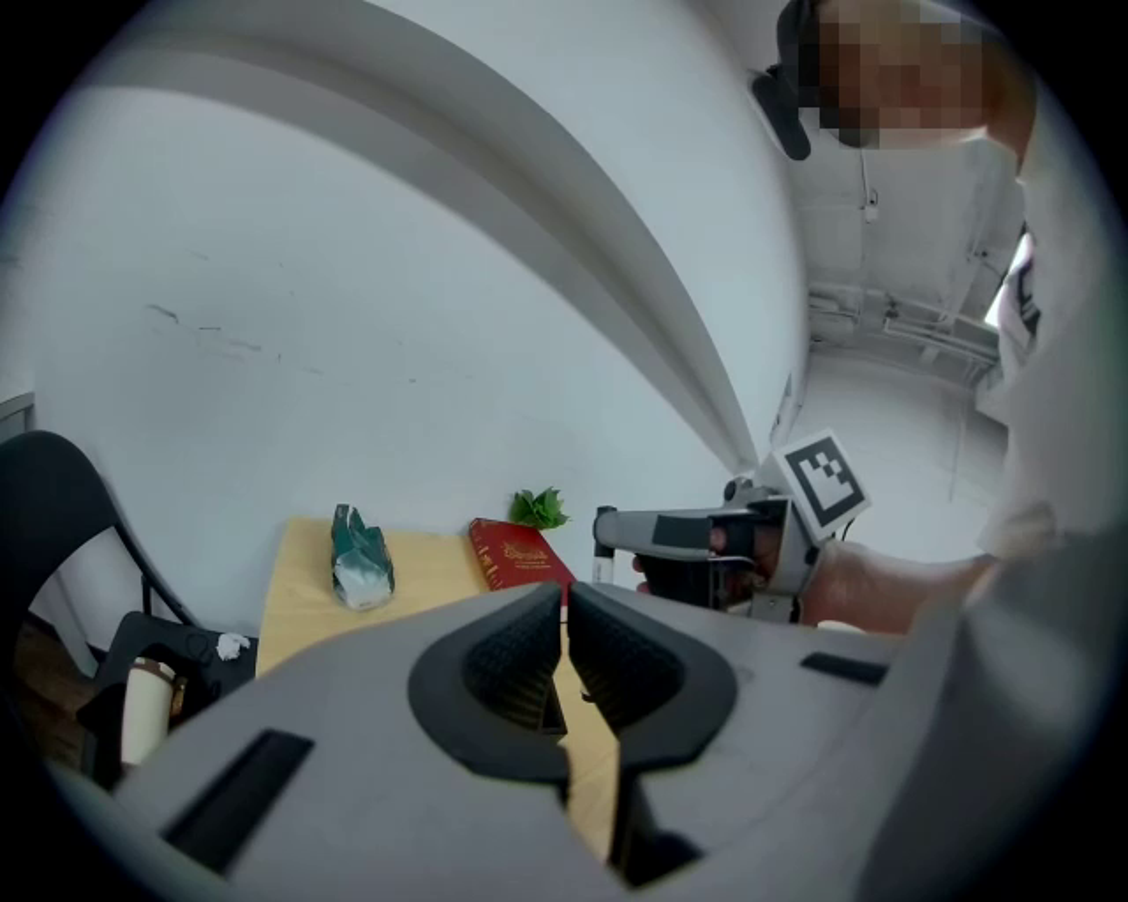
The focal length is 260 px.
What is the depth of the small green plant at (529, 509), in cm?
71.9
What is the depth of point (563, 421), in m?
0.672
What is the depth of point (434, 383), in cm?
45.4
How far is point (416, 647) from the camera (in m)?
0.053
